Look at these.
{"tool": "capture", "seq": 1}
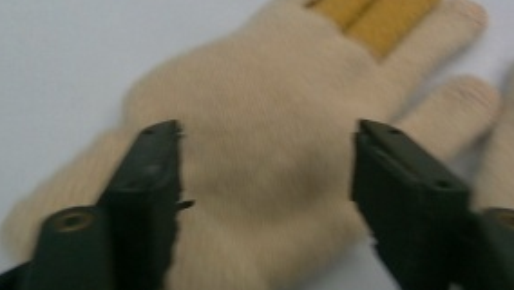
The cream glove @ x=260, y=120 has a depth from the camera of 4.8 inches.
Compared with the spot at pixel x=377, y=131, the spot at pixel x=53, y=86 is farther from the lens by 2.6 inches.
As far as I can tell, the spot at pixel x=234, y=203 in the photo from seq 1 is 4.1 inches from the camera.
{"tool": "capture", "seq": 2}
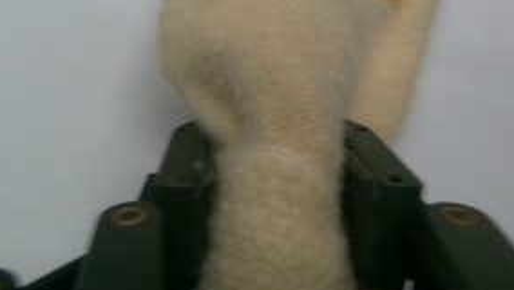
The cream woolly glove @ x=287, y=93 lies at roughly 3.2 inches from the camera.
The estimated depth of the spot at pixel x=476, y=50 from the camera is 6.5 inches.
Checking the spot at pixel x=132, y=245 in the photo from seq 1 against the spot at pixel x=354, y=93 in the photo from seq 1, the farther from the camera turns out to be the spot at pixel x=354, y=93 in the photo from seq 1.
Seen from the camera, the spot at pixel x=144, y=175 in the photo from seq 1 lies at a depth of 2.9 inches.
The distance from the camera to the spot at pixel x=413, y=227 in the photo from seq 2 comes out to 2.9 inches.
